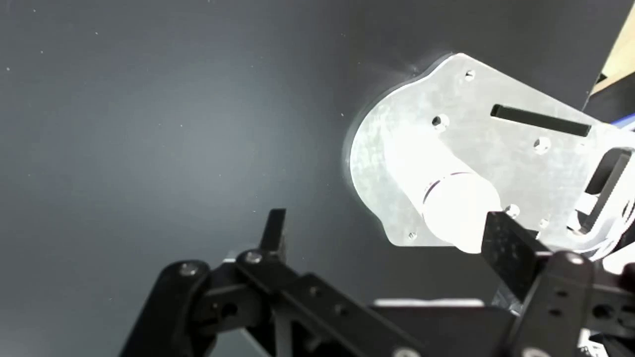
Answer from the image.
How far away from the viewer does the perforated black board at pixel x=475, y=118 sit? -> I don't see any perforated black board in this image.
Please tell me the depth of the slotted metal plate at pixel x=478, y=142 as seen from the camera. -> 0.331 m
which one closer to camera, pixel x=208, y=54 or pixel x=246, y=292? -> pixel x=246, y=292
